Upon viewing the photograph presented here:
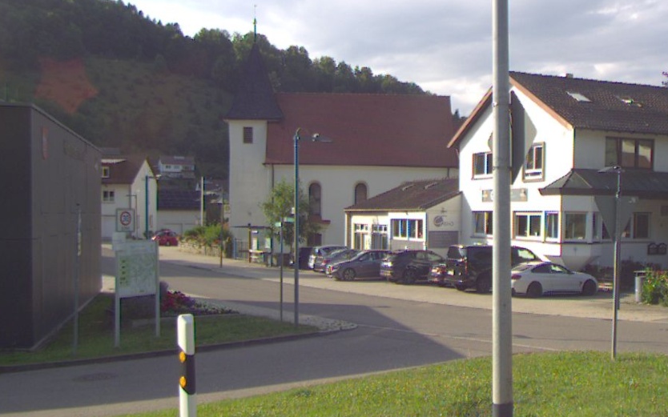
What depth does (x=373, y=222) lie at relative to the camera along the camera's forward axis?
166ft

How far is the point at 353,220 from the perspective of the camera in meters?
54.2

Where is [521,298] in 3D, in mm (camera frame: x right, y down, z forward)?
(6766, 3107, 27961)

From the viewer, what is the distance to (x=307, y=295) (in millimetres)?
29458

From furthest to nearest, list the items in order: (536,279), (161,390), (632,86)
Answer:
(632,86)
(536,279)
(161,390)

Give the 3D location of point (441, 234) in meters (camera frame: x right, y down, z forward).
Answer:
(6.08, 1.42, 43.84)

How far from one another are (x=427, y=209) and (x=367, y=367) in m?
31.5

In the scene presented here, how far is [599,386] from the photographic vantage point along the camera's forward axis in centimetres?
961

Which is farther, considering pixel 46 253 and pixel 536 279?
pixel 536 279

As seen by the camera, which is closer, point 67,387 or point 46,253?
point 67,387

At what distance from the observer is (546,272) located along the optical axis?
31.5 meters

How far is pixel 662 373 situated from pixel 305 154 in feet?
192

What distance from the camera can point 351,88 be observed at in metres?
72.2

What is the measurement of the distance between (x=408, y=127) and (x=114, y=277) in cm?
5304

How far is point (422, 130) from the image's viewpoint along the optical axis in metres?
69.3

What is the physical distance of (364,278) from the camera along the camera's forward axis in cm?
3798

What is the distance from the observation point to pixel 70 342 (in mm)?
17321

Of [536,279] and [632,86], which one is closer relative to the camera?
[536,279]

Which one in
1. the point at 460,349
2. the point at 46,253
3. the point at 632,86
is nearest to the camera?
the point at 460,349

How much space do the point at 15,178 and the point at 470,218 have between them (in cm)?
2826

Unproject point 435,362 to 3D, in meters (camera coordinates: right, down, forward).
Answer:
(1.64, 2.39, 12.51)

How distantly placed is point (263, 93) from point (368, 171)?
1183 centimetres

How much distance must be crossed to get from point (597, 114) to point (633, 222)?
784 cm
